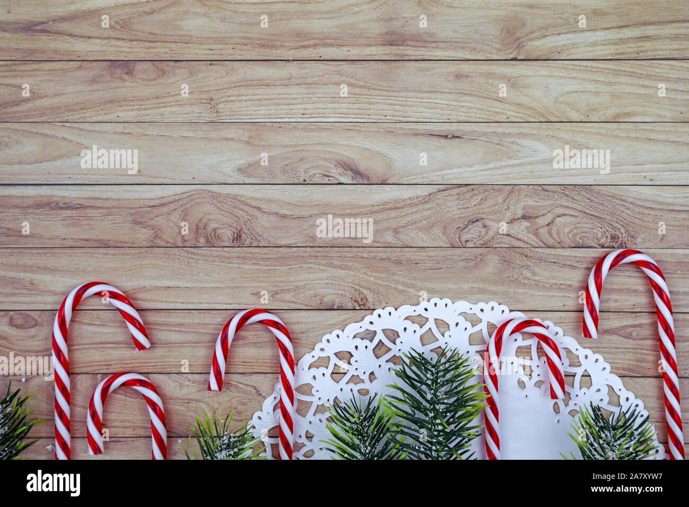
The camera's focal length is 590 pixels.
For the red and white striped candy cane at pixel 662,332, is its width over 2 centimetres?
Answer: Yes
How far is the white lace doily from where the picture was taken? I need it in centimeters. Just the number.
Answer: 37.3
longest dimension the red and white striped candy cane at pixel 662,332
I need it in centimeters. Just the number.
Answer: 13.4
